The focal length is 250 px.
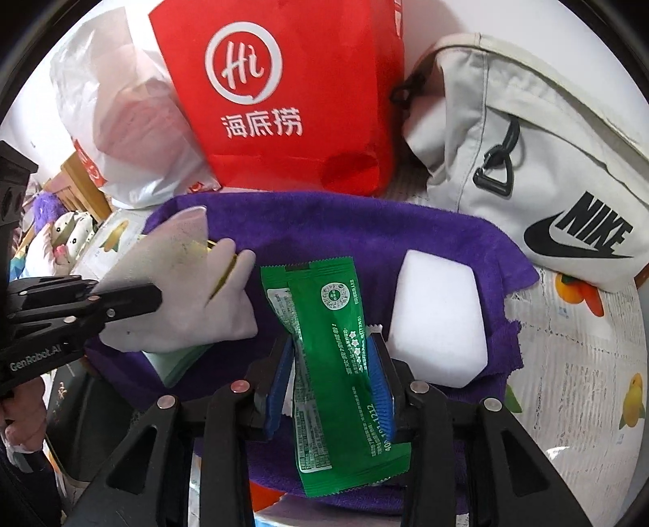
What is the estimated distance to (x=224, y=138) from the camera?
0.23 metres

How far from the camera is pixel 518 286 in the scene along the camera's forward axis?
0.16 metres

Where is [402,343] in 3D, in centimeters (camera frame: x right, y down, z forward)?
(4.0, 3.7, 12.9)

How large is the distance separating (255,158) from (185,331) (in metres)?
0.19

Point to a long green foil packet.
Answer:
(333, 324)

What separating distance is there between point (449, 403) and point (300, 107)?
0.22 meters

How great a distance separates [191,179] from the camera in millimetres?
289

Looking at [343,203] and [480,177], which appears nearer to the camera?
[480,177]

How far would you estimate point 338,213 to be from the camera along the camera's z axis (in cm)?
20.7

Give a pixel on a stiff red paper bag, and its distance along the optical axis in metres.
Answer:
[292,101], 0.169 metres

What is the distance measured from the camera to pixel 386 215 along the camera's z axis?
19.5 cm

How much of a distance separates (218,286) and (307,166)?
142 millimetres

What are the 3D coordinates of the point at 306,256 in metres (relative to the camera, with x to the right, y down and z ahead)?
(-0.020, -0.017, 0.213)

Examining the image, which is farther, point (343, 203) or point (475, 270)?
point (343, 203)

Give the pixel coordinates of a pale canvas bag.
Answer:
(548, 142)

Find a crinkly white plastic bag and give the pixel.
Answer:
(122, 122)

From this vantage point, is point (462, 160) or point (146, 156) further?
point (146, 156)

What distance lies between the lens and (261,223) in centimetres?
22.8

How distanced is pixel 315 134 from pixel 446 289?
16.2cm

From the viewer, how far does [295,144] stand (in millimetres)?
205

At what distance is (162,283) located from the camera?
130mm
